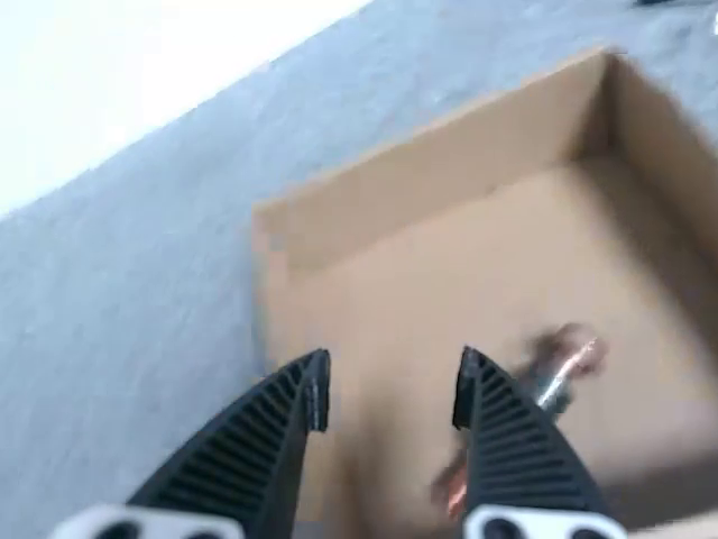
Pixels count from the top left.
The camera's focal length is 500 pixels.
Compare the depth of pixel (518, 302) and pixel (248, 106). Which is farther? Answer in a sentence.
I'd go with pixel (248, 106).
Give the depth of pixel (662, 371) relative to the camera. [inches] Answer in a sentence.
Pixel (662, 371) sits about 6.5 inches away.
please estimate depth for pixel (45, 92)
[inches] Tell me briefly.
Roughly 12.4 inches.
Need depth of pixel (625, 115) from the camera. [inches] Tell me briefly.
7.3 inches from the camera.
